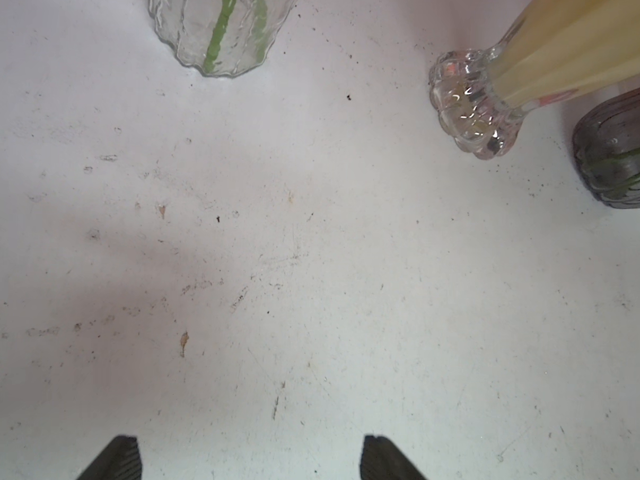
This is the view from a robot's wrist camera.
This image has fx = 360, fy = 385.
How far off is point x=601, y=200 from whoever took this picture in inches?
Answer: 16.3
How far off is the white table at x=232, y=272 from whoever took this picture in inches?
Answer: 7.1
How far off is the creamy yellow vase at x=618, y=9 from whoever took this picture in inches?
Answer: 9.2
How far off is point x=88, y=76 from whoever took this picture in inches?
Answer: 6.5
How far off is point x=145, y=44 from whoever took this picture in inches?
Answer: 7.4
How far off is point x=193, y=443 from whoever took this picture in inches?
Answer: 5.9
